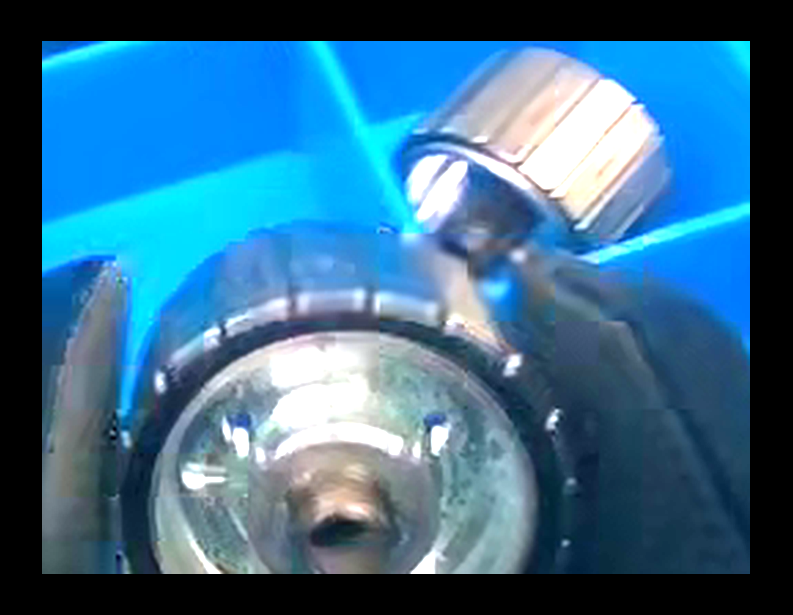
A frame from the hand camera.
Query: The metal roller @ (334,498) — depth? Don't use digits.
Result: Nine centimetres.
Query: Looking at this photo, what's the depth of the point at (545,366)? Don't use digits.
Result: Ten centimetres.
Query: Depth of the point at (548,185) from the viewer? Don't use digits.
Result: Fourteen centimetres.
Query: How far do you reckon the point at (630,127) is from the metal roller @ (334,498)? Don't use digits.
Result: Eight centimetres.
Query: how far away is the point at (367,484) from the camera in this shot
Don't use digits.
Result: Nine centimetres.
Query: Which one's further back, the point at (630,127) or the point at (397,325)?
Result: The point at (630,127).
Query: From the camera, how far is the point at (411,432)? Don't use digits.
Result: Nine centimetres.
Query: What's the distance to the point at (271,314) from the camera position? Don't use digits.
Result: Nine centimetres.
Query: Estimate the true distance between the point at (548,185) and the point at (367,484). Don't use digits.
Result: Seven centimetres.
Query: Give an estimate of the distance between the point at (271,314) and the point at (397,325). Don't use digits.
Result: One centimetre.
